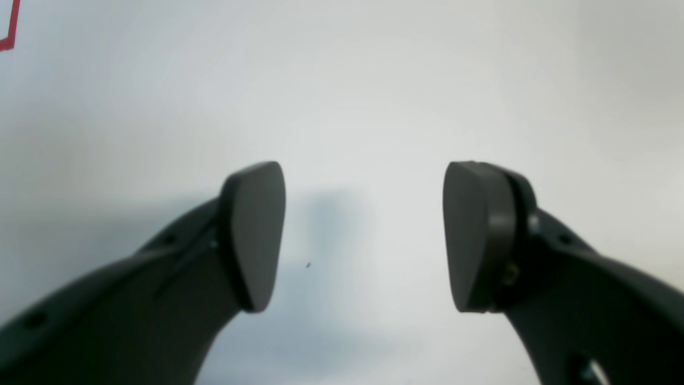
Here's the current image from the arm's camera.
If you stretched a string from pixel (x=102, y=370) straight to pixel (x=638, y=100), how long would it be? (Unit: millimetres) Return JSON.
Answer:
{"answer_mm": 215}
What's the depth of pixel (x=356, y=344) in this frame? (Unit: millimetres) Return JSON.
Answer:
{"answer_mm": 194}
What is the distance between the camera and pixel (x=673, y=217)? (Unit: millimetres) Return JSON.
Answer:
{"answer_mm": 145}
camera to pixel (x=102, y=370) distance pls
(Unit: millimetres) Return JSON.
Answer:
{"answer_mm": 57}
